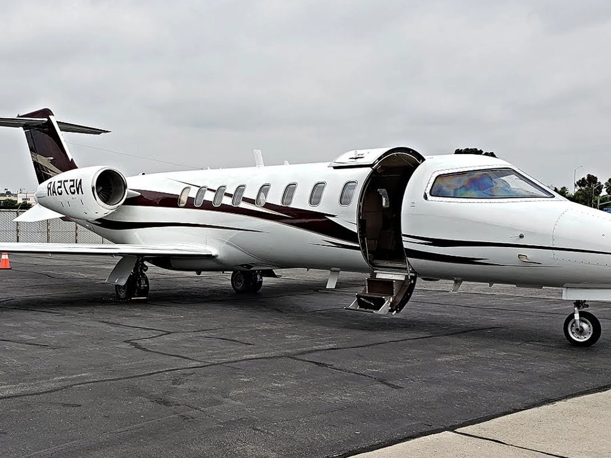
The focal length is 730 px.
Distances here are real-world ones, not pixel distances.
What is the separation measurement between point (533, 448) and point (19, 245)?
10.2 metres

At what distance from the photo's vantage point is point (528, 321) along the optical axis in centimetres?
1108

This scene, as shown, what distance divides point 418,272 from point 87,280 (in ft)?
38.3

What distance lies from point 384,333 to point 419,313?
2494 millimetres

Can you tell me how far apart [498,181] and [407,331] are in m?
2.43

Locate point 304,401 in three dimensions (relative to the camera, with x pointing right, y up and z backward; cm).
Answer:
(0, -143, -603)

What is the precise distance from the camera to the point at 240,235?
13.1 metres

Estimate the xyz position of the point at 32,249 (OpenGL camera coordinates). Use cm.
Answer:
(-462, -36, -1249)

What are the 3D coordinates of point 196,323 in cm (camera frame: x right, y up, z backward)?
(-162, -141, -1093)

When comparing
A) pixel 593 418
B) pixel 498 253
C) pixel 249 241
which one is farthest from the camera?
pixel 249 241

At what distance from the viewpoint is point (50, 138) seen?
1776 cm

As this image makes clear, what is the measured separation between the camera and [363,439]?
195 inches

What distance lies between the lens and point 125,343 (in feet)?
29.5

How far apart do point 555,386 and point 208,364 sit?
137 inches

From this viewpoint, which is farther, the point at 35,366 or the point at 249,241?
the point at 249,241

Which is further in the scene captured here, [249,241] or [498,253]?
[249,241]

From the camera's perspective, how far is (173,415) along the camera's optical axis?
5604 millimetres

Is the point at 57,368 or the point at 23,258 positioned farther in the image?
the point at 23,258

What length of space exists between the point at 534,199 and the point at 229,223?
608 centimetres

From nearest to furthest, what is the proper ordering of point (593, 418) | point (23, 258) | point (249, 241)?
point (593, 418) < point (249, 241) < point (23, 258)

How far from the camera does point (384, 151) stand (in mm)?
10460

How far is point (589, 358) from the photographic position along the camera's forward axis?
7.95m

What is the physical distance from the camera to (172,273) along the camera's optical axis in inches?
899
